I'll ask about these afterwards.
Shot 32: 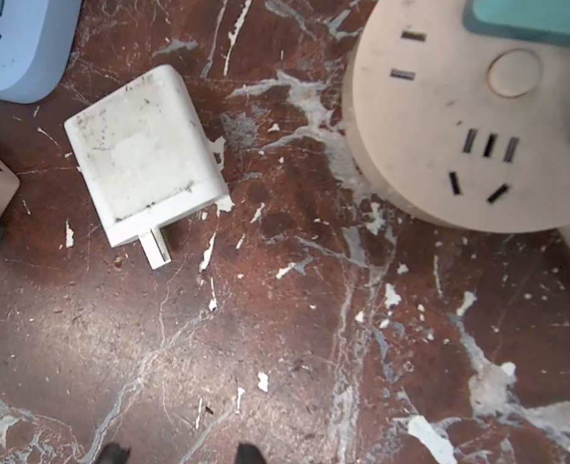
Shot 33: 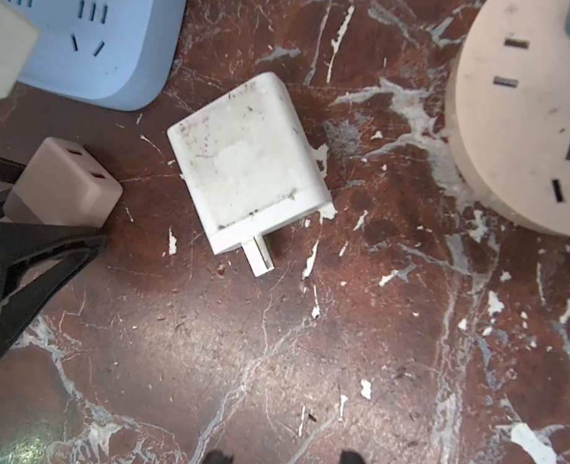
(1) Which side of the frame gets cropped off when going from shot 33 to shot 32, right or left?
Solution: left
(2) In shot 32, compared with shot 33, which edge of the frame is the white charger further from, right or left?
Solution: right
